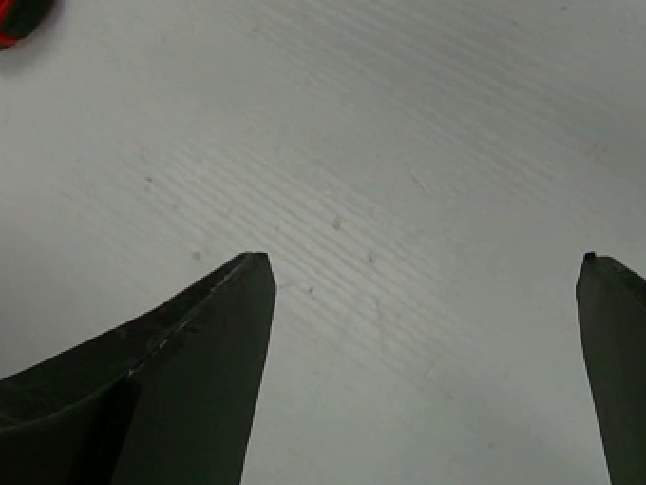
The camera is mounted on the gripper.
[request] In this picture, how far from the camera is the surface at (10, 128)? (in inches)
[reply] Roughly 12.8 in.
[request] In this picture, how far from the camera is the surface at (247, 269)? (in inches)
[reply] Roughly 5.5 in.
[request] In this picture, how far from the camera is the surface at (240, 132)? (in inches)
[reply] Roughly 11.0 in.
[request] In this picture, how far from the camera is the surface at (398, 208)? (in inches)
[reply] Roughly 10.1 in.
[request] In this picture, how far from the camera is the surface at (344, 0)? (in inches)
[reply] Roughly 10.0 in.
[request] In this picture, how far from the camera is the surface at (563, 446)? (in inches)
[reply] Roughly 9.7 in.
